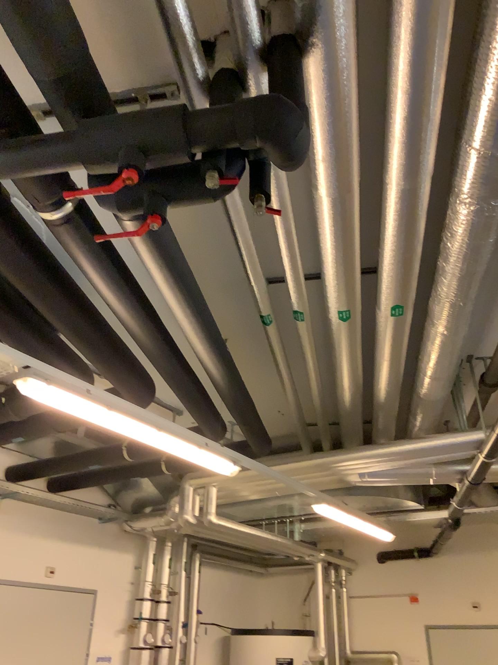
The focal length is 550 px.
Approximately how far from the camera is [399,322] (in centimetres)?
304

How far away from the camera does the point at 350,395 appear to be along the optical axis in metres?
3.78

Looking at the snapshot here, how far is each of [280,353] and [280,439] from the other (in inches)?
38.8

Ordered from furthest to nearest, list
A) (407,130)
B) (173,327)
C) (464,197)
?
(173,327) → (464,197) → (407,130)

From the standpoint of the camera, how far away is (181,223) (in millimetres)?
2604

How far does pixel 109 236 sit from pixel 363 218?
1275 mm

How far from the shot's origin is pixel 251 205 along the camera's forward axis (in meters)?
1.97

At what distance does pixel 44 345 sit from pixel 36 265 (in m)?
0.58

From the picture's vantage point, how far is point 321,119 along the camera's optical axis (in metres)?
1.80

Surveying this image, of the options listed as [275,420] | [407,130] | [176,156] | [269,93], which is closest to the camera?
[176,156]

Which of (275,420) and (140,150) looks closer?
(140,150)

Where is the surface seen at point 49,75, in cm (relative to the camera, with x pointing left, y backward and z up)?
(48, -134, 61)

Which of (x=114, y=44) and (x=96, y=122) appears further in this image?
(x=114, y=44)

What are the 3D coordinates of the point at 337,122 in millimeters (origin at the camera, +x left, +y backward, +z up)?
(-295, -1827, 671)

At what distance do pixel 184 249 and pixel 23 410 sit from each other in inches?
56.3

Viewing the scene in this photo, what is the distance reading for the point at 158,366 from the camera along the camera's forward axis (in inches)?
104

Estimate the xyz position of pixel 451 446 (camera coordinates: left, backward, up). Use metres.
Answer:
(-1.46, -3.96, -0.87)

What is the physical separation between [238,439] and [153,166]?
2477mm

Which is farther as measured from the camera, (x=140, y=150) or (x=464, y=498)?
(x=464, y=498)

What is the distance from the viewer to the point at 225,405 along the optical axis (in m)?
3.15

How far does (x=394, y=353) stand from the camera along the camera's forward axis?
134 inches

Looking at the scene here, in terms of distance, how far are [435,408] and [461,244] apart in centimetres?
191

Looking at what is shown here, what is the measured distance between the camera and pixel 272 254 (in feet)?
8.24
